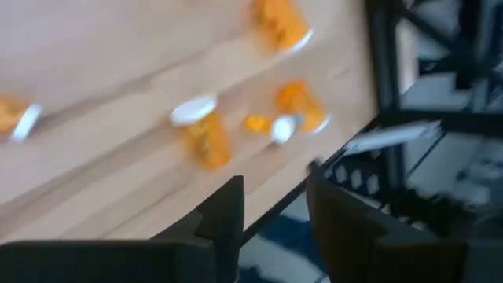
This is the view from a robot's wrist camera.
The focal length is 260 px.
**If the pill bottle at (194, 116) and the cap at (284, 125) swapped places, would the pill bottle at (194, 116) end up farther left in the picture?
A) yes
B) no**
B)

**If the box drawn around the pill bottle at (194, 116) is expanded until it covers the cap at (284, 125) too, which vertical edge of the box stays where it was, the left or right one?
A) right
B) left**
B)

